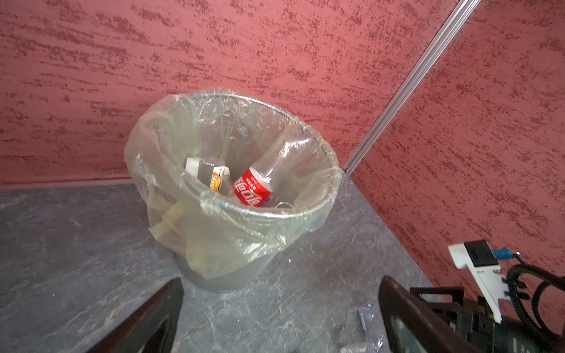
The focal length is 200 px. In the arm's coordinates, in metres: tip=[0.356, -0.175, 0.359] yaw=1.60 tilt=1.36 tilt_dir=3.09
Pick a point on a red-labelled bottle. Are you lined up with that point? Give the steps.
Red-labelled bottle: at (254, 189)
Where the gripper would land if it went straight down: below the picture
Offset right in the picture: about 0.009 m
Offset up in the picture: about 0.214 m
Picture right, in the arm's axes = (cos(yaw), sin(yaw)) = (cos(1.60), sin(1.60)) = (-0.029, 1.000)
Picture up, in the arm's axes = (-sin(yaw), cos(yaw)) = (-1.000, -0.029)
Move = offset right * picture right + offset up * picture up = 0.009 * (-0.029, 1.000) + 0.214 * (-1.000, -0.029) = (-0.214, 0.003) m
New position = tip + move = (0.356, -0.175) + (-0.214, 0.003) = (0.142, -0.172) m
Length of the move = sqrt((-0.214)^2 + 0.003^2) = 0.214 m
Lined up (within 0.02 m)? 0.214 >= 0.02, so no
